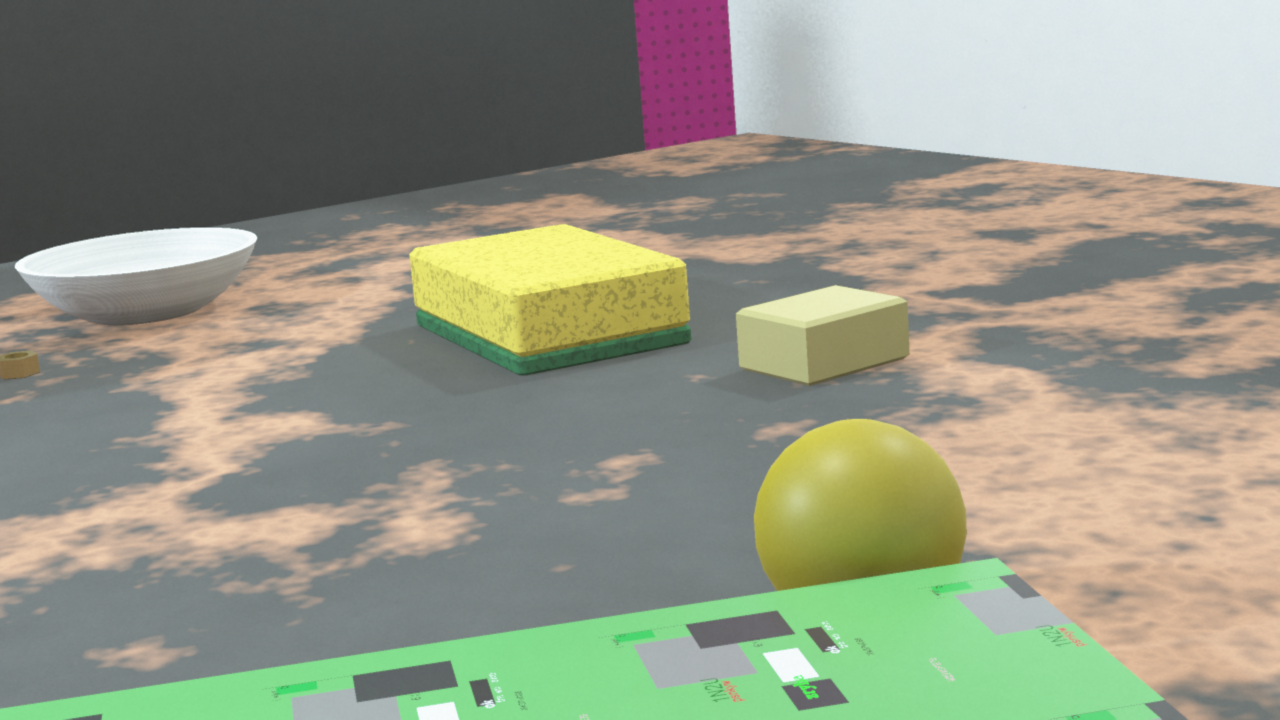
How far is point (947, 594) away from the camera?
35.4 centimetres

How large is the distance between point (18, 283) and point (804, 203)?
1.154 ft

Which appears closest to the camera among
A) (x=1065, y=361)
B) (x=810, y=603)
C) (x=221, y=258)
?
(x=810, y=603)

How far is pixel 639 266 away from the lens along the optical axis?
2.062 ft

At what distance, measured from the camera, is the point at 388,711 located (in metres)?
0.32

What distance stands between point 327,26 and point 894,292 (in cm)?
53.4

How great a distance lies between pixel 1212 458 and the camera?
1.581ft

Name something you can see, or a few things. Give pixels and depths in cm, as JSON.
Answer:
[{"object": "ball", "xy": [857, 507], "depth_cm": 37.0}, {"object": "sponge", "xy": [551, 297], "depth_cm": 61.4}]

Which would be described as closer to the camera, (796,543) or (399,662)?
(399,662)

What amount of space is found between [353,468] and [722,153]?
0.56 metres

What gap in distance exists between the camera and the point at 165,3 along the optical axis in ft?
3.48

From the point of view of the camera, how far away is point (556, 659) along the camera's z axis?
33.9cm

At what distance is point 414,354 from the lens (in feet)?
2.15

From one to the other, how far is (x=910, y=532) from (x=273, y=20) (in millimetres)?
806

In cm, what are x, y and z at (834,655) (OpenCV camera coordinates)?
(3.3, 5.1, 33.1)

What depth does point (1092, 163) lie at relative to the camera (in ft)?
3.01

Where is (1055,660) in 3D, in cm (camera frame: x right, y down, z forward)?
(6.9, 5.0, 32.2)

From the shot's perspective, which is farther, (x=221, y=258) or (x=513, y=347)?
(x=221, y=258)
